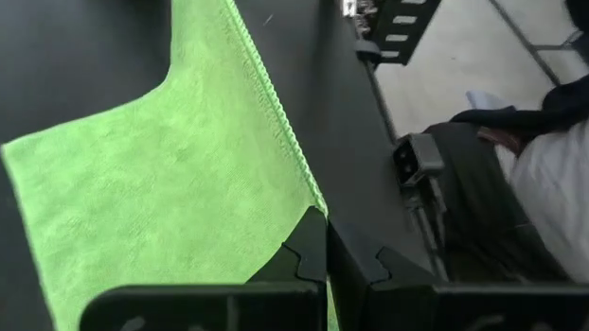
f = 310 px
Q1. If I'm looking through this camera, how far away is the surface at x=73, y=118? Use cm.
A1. ~31.9 cm

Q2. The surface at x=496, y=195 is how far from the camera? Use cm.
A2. ~45.0 cm

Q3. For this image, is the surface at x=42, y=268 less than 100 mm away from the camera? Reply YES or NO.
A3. NO

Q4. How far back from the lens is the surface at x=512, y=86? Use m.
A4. ~1.705 m

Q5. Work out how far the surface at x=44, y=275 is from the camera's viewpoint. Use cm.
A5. ~24.9 cm

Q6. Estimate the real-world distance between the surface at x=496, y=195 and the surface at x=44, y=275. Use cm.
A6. ~54.6 cm

